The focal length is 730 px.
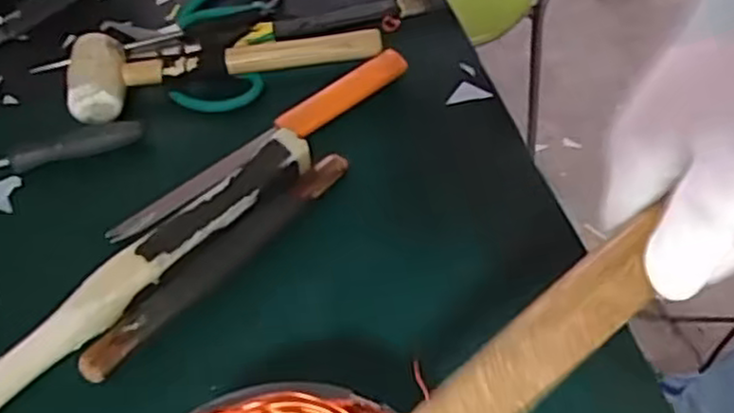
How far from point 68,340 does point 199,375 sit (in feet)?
0.29

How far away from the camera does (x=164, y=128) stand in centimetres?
59.6

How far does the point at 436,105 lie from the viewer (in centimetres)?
60.6

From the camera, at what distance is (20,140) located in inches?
22.90

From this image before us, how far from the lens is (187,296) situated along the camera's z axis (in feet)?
1.62

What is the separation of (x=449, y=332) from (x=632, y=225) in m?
0.24

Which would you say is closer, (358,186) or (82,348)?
(82,348)

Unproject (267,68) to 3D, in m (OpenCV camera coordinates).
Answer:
(-0.084, -0.117, 0.617)

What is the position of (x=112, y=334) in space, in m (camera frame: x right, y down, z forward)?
(-0.168, 0.085, 0.481)

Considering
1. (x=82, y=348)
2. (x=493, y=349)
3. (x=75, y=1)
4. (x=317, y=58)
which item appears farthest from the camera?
(x=75, y=1)

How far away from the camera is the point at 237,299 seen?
0.49 meters

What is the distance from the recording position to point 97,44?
1.999 feet

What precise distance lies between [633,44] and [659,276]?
1.77 metres

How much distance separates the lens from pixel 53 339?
47.6 centimetres

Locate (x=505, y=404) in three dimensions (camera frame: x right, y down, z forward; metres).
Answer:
(0.046, 0.066, 0.245)

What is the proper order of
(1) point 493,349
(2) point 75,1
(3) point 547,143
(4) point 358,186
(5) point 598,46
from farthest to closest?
(5) point 598,46 → (3) point 547,143 → (2) point 75,1 → (4) point 358,186 → (1) point 493,349

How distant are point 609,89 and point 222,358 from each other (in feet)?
5.34

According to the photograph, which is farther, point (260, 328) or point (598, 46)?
point (598, 46)

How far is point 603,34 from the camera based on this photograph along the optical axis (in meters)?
1.80

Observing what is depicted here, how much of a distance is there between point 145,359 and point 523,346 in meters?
0.31

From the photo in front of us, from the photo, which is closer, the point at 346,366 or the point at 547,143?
the point at 346,366

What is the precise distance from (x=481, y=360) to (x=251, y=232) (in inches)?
11.94

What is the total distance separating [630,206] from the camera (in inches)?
10.36
